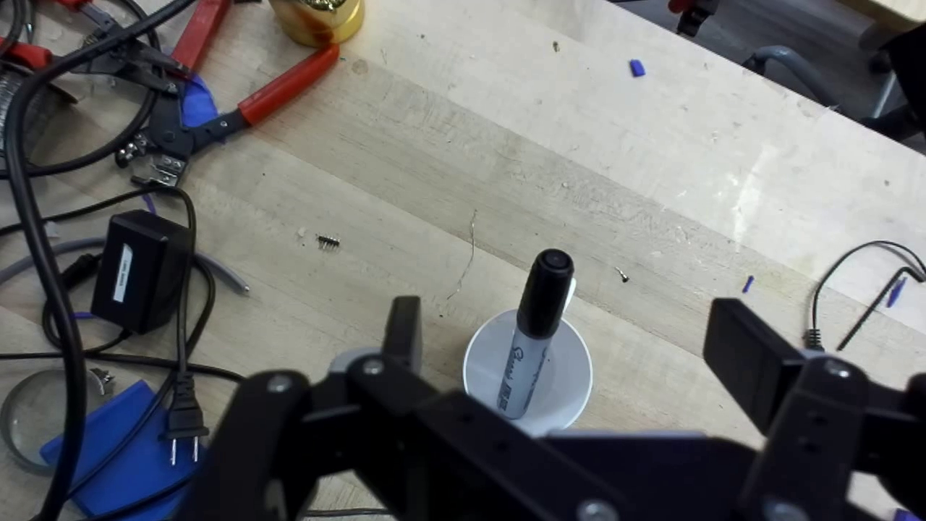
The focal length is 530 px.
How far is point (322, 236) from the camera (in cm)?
38.1
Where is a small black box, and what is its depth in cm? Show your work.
Pixel: (149, 243)
Endpoints: (125, 327), (157, 215)
Size in pixels = sqrt((157 - 125)^2 + (327 - 215)^2) = 116 px
Physical size ≈ 7.3 cm
Depth = focal length * physical size / size in pixels = 530 * 7.3 / 116 = 33.4 cm
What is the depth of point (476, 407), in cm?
9.3
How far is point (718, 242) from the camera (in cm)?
39.9
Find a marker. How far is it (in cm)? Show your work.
Pixel: (545, 295)
Endpoints: (516, 328), (550, 339)
Size in pixels = sqrt((550 - 516)^2 + (339 - 328)^2) = 36 px
Physical size ≈ 1.9 cm
Depth = focal length * physical size / size in pixels = 530 * 1.9 / 36 = 28.0 cm
